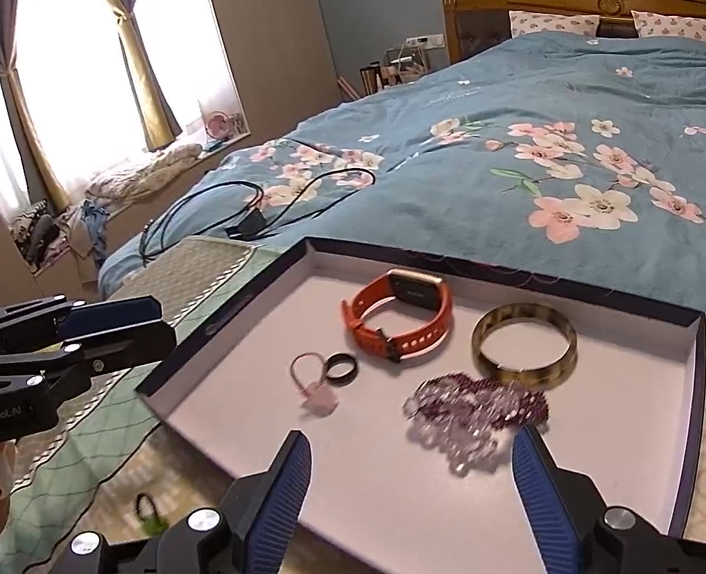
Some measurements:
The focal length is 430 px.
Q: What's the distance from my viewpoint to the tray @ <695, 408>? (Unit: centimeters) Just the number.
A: 14.2
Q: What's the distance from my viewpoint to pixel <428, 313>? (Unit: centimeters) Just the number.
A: 28.0
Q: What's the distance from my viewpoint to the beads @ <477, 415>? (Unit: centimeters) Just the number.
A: 19.8
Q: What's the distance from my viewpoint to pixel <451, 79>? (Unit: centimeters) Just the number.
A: 141.2
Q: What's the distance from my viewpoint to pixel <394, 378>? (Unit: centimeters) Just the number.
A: 24.2
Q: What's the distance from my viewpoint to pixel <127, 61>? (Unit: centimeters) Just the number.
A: 201.7
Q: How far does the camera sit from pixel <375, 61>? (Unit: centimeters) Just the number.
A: 253.6
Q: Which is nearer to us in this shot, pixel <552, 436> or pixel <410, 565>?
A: pixel <410, 565>
